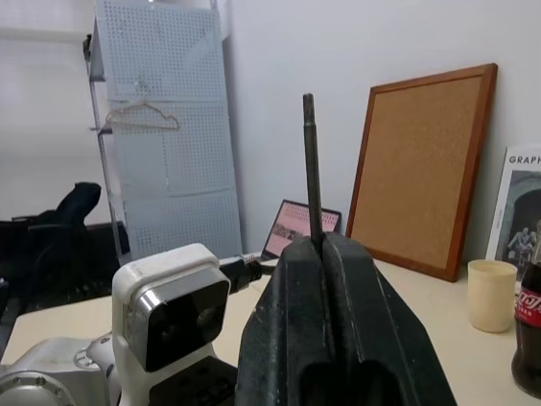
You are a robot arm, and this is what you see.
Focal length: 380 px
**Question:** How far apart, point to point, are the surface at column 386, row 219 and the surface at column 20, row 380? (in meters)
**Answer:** 0.727

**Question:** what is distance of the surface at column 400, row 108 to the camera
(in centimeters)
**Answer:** 84.2

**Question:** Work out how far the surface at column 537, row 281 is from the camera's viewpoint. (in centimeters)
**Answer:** 36.7

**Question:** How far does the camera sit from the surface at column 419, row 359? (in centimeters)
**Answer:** 6.0

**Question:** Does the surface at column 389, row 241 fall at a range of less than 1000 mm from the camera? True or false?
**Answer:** true

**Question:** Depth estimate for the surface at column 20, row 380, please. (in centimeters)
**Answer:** 20.6

